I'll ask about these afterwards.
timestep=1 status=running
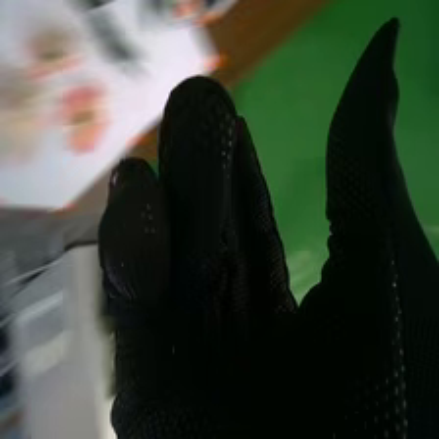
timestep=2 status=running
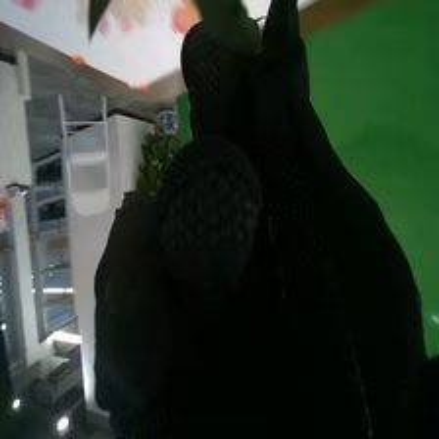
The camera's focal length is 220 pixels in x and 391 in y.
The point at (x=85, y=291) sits 117.2 inches from the camera.
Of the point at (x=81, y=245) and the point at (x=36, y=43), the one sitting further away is the point at (x=81, y=245).
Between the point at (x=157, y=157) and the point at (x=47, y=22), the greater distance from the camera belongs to the point at (x=157, y=157).
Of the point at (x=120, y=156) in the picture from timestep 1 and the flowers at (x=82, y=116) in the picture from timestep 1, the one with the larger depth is the point at (x=120, y=156) in the picture from timestep 1.
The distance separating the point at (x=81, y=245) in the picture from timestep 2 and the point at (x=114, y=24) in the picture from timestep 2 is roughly 128.8 inches.
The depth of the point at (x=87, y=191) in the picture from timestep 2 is 103.2 inches.
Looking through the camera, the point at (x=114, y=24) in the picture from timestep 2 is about 9.0 inches away.
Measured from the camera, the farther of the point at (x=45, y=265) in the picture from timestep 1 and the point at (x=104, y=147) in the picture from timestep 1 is the point at (x=45, y=265) in the picture from timestep 1.
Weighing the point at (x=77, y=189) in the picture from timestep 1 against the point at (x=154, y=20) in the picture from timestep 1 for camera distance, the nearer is the point at (x=154, y=20) in the picture from timestep 1.
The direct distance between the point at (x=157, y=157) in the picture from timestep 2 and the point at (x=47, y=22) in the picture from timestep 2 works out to 114.5 inches.
